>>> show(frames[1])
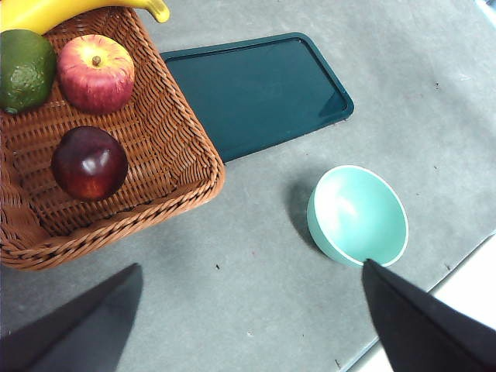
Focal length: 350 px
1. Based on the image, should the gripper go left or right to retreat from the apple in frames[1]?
right
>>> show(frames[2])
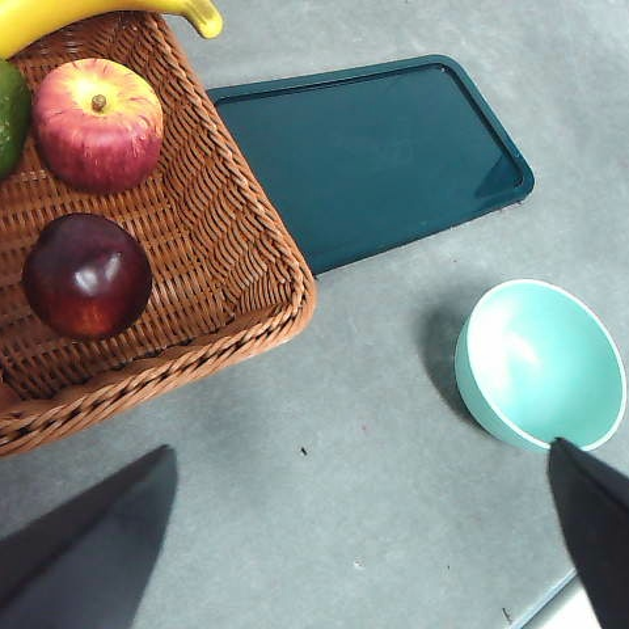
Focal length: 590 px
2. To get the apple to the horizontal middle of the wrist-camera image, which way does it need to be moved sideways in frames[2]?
right
